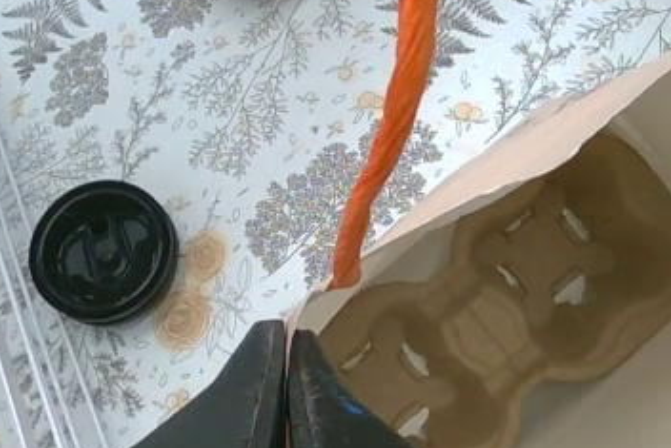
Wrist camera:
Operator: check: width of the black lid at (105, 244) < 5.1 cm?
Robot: No
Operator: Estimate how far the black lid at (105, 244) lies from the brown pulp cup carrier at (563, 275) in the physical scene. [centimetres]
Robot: 27.2 cm
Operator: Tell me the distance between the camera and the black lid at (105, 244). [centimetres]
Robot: 47.2 cm
